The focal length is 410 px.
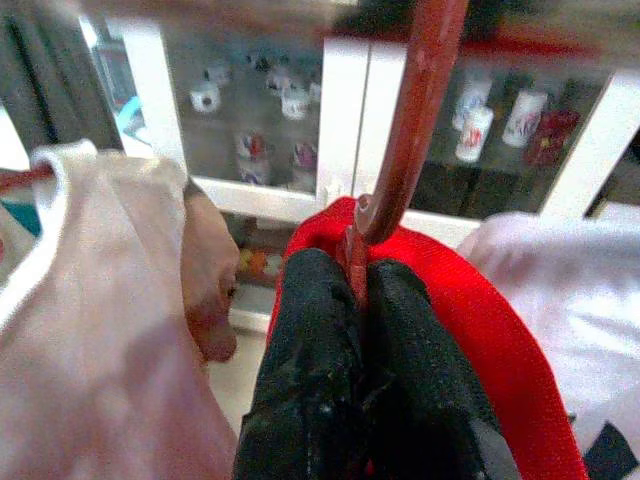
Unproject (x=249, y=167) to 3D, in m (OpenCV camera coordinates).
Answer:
(-0.139, -0.137, 0.822)

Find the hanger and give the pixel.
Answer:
(410, 151)

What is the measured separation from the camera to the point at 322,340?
0.063m

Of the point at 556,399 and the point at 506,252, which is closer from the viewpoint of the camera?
the point at 556,399

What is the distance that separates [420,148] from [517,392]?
2.86 inches

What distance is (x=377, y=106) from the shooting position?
0.638 metres

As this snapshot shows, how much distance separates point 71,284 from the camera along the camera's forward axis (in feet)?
0.810

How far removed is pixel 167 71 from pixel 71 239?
54.4cm

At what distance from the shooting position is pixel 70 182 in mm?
243

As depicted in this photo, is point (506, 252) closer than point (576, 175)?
Yes

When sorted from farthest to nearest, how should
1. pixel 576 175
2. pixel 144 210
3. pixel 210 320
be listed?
pixel 576 175, pixel 210 320, pixel 144 210

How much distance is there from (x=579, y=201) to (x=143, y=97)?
0.779 m

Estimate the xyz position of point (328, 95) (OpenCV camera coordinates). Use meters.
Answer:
(0.017, -0.223, 0.645)

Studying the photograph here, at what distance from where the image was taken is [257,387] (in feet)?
0.201

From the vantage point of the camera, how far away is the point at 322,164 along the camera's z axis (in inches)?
28.16

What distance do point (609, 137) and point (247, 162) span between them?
0.620 metres

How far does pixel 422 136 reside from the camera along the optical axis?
0.057 meters

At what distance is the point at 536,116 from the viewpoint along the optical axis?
657 millimetres
